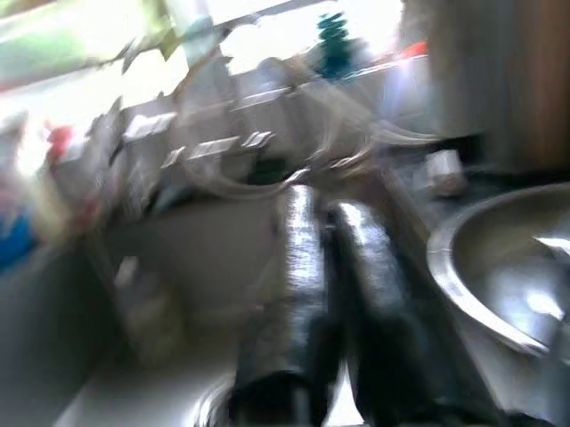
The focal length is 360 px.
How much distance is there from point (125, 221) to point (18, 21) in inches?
14.94

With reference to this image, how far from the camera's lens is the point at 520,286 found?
20.2cm

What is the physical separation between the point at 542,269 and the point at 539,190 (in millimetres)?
72

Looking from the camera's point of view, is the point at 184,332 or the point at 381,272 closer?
the point at 381,272

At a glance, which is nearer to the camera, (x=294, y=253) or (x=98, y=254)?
(x=294, y=253)

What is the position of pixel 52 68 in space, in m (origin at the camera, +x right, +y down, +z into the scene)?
(-0.419, -0.248, 0.638)

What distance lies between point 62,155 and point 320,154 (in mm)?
451

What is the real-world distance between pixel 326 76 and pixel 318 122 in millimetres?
151

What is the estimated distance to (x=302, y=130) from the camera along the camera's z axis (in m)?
0.589

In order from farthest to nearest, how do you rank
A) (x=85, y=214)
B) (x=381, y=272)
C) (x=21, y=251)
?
(x=85, y=214) > (x=21, y=251) > (x=381, y=272)

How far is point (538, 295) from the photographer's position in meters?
0.193

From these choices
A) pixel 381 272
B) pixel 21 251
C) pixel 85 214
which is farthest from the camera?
pixel 85 214

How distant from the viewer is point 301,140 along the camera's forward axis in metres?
0.594

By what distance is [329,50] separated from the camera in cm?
42.6

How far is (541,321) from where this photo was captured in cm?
17.7

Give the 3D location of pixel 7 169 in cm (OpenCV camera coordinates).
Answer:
(-53.3, -7.2, 67.8)

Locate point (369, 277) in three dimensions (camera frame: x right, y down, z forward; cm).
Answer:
(1.4, 1.2, 6.3)

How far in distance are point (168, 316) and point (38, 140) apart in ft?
1.286

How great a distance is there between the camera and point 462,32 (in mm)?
382

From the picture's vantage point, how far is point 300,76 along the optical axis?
1.529 ft

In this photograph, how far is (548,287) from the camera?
0.196 meters

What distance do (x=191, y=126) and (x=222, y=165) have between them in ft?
0.281

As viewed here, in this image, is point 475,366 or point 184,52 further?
point 184,52
